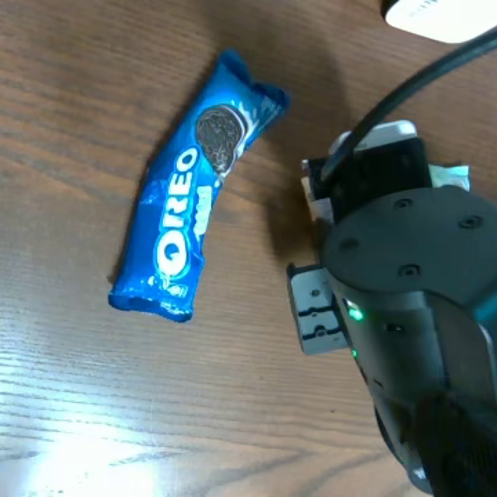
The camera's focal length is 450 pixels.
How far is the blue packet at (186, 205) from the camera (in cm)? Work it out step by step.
True size ≈ 18.3 cm
Endpoints: (139, 309), (248, 72)
Size in pixels = sqrt((248 - 139)^2 + (309 - 72)^2) = 261 px
Distance from the camera = focal length * true size / size in pixels = 450 * 18.3 / 261 = 31.6 cm
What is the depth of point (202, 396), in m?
0.348
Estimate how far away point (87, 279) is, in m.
0.316
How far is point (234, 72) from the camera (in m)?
0.315
